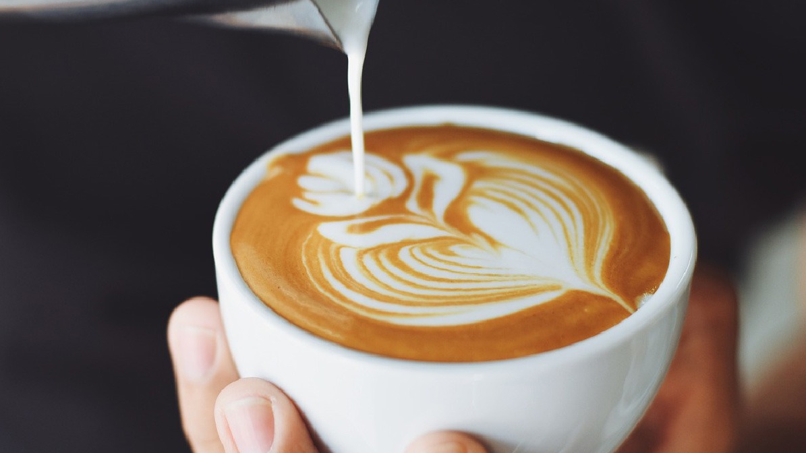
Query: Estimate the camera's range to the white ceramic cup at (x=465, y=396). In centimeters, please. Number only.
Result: 24.9
